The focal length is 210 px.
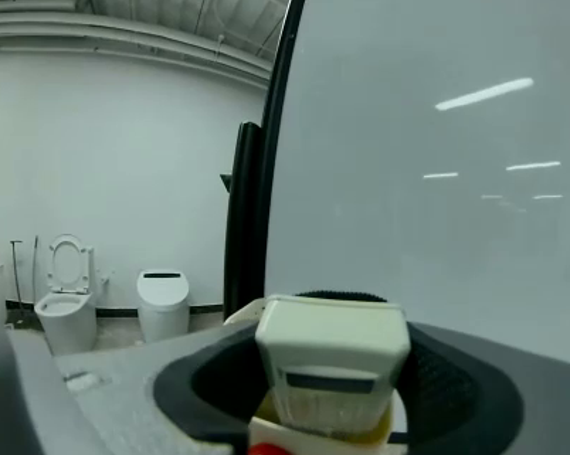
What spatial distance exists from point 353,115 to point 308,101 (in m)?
0.045

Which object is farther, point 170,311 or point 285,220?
point 170,311

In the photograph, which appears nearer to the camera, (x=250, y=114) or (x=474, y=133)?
(x=474, y=133)

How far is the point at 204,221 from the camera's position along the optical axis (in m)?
2.226

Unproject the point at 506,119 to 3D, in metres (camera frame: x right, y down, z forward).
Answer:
(0.182, -0.092, 0.106)

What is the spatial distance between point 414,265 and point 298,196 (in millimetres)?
110

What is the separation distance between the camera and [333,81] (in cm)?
16.7

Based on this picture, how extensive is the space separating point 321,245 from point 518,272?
0.544 ft

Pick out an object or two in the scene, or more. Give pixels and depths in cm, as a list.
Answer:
- eraser (331, 369): 6.6 cm

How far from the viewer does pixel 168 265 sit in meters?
2.100

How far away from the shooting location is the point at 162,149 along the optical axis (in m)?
1.979

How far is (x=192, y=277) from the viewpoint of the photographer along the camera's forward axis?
221.4 centimetres

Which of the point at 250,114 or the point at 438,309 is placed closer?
the point at 438,309

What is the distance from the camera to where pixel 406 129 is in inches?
5.67

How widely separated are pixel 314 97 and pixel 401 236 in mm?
145

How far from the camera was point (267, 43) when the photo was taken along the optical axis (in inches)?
74.36

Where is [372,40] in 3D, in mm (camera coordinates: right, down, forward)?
(75, -183, 152)

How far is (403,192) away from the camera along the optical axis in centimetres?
14.6
